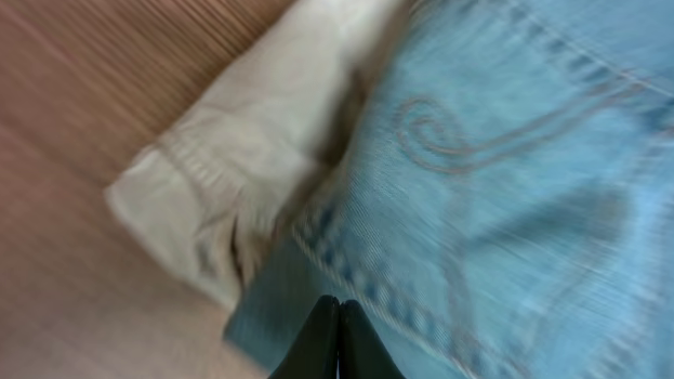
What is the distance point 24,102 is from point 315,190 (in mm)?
156

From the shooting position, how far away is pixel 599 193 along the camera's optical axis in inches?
5.90

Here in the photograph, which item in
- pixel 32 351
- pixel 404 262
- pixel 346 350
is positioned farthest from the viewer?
pixel 32 351

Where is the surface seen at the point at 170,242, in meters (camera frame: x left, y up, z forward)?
(0.064, -0.020, 0.135)

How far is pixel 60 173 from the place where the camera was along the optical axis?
17.6cm

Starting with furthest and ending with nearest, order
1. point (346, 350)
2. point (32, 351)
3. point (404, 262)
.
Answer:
point (32, 351) > point (404, 262) > point (346, 350)

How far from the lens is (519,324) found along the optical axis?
0.143m

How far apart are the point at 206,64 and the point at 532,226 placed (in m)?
0.176

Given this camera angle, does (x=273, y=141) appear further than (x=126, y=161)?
No

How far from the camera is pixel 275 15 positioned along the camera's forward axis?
0.190 m

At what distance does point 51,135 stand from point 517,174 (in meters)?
0.220

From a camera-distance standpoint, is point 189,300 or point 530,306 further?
point 189,300

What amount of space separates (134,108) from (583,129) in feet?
0.691

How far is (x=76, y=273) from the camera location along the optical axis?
0.582ft

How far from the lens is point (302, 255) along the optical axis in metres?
0.123

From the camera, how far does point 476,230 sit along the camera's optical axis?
0.141 meters

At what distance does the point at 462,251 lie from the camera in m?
0.140

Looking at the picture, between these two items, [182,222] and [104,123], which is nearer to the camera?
[182,222]

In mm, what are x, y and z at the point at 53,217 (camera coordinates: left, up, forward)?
(142, -14, 176)

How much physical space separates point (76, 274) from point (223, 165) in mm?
114

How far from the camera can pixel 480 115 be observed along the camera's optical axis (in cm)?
13.8

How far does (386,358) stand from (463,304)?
88 mm

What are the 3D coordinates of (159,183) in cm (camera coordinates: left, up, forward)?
(6.7, 0.2, 13.2)
